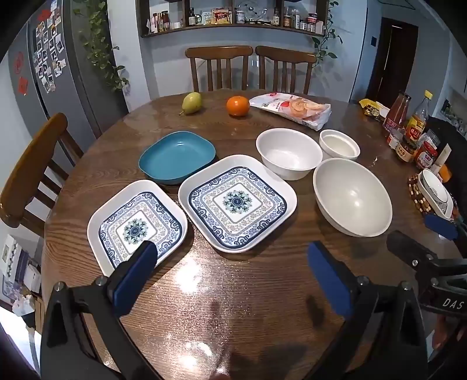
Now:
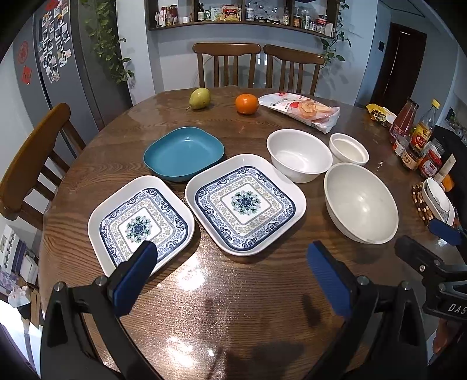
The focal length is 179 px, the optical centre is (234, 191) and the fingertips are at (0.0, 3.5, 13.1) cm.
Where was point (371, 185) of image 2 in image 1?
[364, 179]
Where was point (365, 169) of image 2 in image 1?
[357, 163]
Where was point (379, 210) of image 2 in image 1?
[372, 204]
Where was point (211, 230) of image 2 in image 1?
[204, 229]
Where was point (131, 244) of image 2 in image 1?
[128, 246]
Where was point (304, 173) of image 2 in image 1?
[294, 170]
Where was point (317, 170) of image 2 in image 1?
[307, 167]
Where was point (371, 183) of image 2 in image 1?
[363, 177]
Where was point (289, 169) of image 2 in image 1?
[279, 167]
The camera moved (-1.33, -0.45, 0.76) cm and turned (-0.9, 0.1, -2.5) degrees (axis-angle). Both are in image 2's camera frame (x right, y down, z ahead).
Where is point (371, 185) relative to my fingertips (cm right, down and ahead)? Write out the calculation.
In image 1: (364, 179)
Lens distortion: too large to triangulate
Estimated depth ≈ 23.9 cm
Right of the camera ≈ 23.4 cm
Down from the camera ≈ -0.9 cm
From the fingertips = (right, down, depth) − fingertips = (23.4, -0.9, 23.9) − (0.0, 3.5, 13.1) = (23.4, -4.4, 10.8) cm
Between the fingers? no
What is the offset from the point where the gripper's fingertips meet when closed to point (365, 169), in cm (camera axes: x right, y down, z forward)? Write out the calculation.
In image 1: (357, 163)
Lens distortion: too large to triangulate
Estimated depth ≈ 24.1 cm
Right of the camera ≈ 22.2 cm
Down from the camera ≈ -3.6 cm
From the fingertips = (right, down, depth) − fingertips = (22.2, -3.6, 24.1) − (0.0, 3.5, 13.1) = (22.2, -7.1, 11.0) cm
Between the fingers? no
